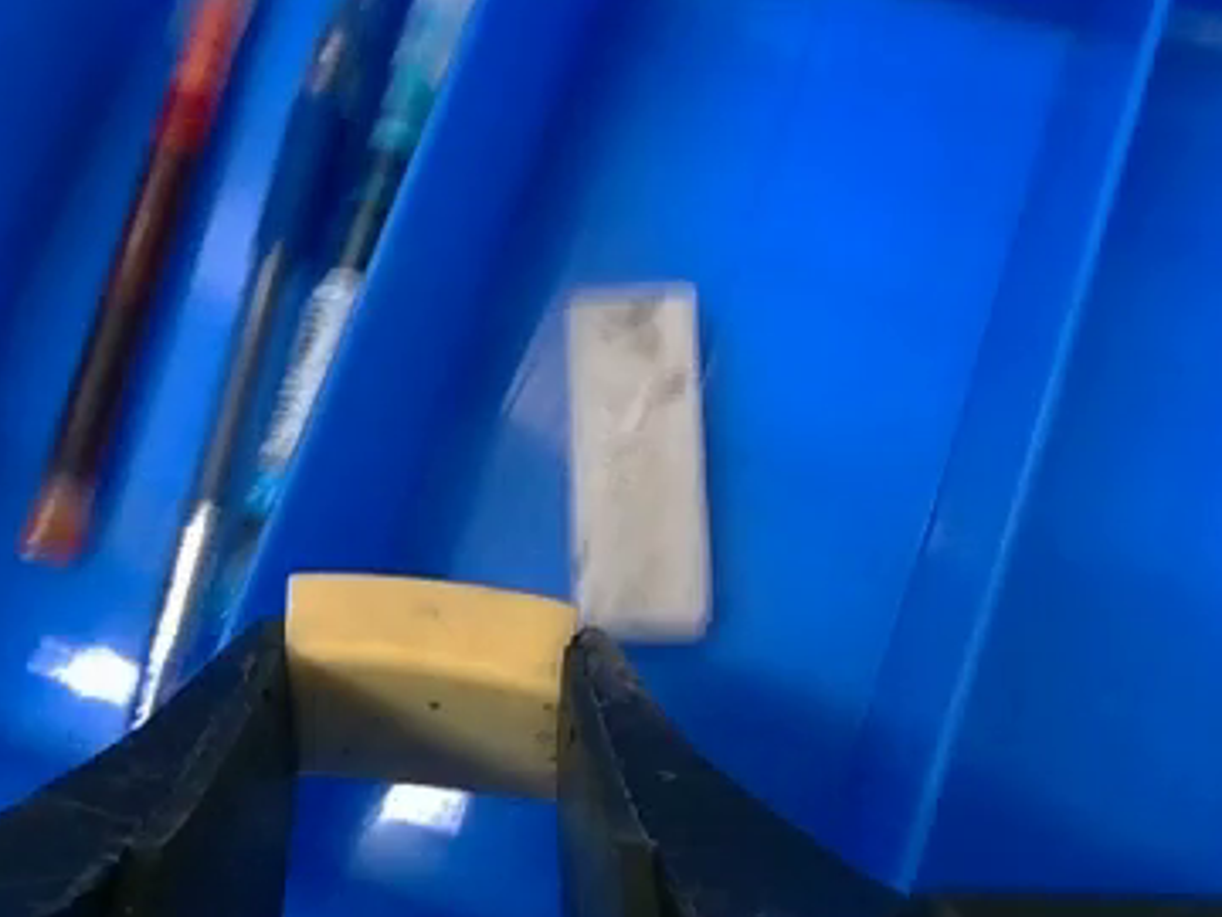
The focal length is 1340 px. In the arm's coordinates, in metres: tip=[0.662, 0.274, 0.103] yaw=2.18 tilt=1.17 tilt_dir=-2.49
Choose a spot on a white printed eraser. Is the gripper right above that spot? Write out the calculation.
White printed eraser: pixel (639, 558)
Spot straight below the gripper: (425, 660)
Offset right in the picture ≈ 0.023 m
Offset up in the picture ≈ 0.024 m
Picture right, in the arm's axes = (cos(yaw), sin(yaw)) = (cos(2.18), sin(2.18)) = (-0.572, 0.820)
Picture up, in the arm's axes = (-sin(yaw), cos(yaw)) = (-0.820, -0.572)
Move = offset right * picture right + offset up * picture up = 0.023 * (-0.572, 0.820) + 0.024 * (-0.820, -0.572) = (-0.033, 0.005) m
Target = tip + move = (0.662, 0.274) + (-0.033, 0.005) = (0.629, 0.279) m
Length of the move = sqrt((-0.033)^2 + 0.005^2) = 0.033 m
Lined up (within 0.02 m)? 0.033 >= 0.02, so no
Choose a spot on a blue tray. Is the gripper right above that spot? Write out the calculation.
Blue tray: pixel (1047, 49)
Spot straight below the gripper: (425, 660)
Offset right in the picture ≈ 0.095 m
Offset up in the picture ≈ 0.112 m
Picture right, in the arm's axes = (cos(yaw), sin(yaw)) = (cos(2.18), sin(2.18)) = (-0.572, 0.820)
Picture up, in the arm's axes = (-sin(yaw), cos(yaw)) = (-0.820, -0.572)
Move = offset right * picture right + offset up * picture up = 0.095 * (-0.572, 0.820) + 0.112 * (-0.820, -0.572) = (-0.146, 0.014) m
Target = tip + move = (0.662, 0.274) + (-0.146, 0.014) = (0.516, 0.288) m
Length of the move = sqrt((-0.146)^2 + 0.014^2) = 0.147 m
Lined up (within 0.02 m)? 0.147 >= 0.02, so no
